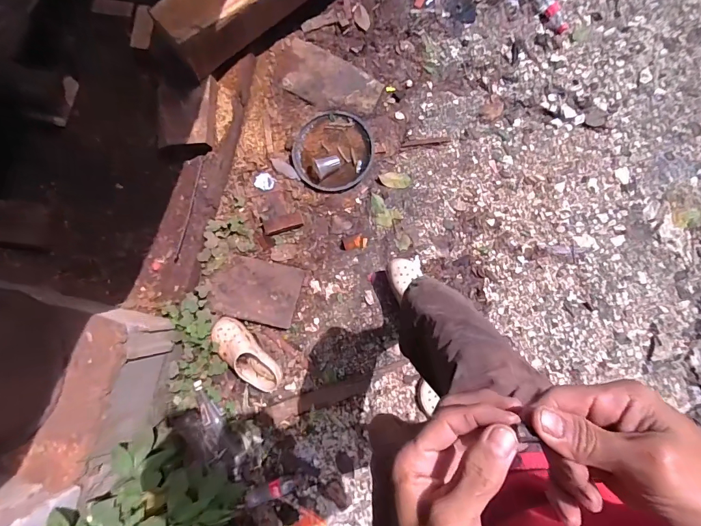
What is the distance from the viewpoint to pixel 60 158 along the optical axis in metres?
1.291

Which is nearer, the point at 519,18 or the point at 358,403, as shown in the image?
the point at 358,403

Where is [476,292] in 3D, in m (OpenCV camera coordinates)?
(0.442, 0.104, 1.275)

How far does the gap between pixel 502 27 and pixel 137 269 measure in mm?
1670

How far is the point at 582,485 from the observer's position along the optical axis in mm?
220

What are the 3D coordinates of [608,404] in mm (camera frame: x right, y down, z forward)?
(159, 87, 225)

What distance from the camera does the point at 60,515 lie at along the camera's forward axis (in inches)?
32.60

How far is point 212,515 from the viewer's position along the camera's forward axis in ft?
3.045

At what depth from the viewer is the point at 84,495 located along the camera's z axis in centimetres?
93.5

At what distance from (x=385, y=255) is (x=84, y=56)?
126.2cm

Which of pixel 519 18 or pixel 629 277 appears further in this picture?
pixel 519 18

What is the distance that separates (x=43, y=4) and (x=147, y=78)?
1.134 ft

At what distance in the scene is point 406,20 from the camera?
56.81 inches

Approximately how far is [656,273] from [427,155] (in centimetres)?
89.1

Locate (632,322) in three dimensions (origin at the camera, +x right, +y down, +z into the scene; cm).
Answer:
(95.6, 20.2, 123.2)

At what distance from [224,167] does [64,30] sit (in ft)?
2.229

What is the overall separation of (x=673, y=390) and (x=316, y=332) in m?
1.184

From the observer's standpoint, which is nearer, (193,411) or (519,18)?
(193,411)

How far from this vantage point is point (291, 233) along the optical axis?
1.327 m

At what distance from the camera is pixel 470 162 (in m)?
1.356

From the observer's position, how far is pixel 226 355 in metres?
1.231
